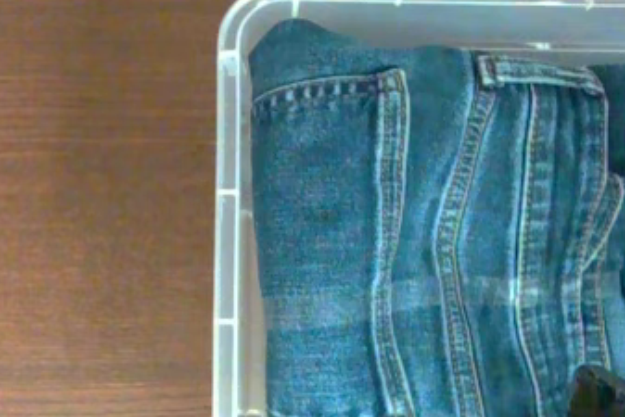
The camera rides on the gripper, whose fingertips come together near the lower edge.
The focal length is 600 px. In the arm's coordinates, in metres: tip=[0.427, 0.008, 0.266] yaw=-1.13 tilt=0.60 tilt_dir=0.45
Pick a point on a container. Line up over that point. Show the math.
Container: at (564, 26)
Spot straight below the gripper: (280, 330)
Gap right in the picture ≈ 0.128 m
Gap up in the picture ≈ 0.133 m
Picture right, in the arm's axes = (cos(yaw), sin(yaw)) = (cos(-1.13), sin(-1.13)) = (0.427, -0.904)
Picture up, in the arm's axes = (-sin(yaw), cos(yaw)) = (0.904, 0.427)
Move = gap right * picture right + gap up * picture up = 0.128 * (0.427, -0.904) + 0.133 * (0.904, 0.427) = (0.175, -0.059) m
Goal = tip + move = (0.427, 0.008) + (0.175, -0.059) = (0.602, -0.051) m
Length of the move = sqrt(0.175^2 + (-0.059)^2) = 0.185 m
Lined up before moving (within 0.02 m)? 0.185 >= 0.02, so no
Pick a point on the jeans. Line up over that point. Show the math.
Jeans: at (440, 197)
Spot straight below the gripper: (280, 330)
Gap right in the picture ≈ 0.071 m
Gap up in the picture ≈ 0.056 m
Picture right, in the arm's axes = (cos(yaw), sin(yaw)) = (cos(-1.13), sin(-1.13)) = (0.427, -0.904)
Picture up, in the arm's axes = (-sin(yaw), cos(yaw)) = (0.904, 0.427)
Move = gap right * picture right + gap up * picture up = 0.071 * (0.427, -0.904) + 0.056 * (0.904, 0.427) = (0.081, -0.040) m
Goal = tip + move = (0.427, 0.008) + (0.081, -0.040) = (0.508, -0.032) m
Length of the move = sqrt(0.081^2 + (-0.040)^2) = 0.090 m
Lined up before moving (within 0.02 m)? 0.090 >= 0.02, so no
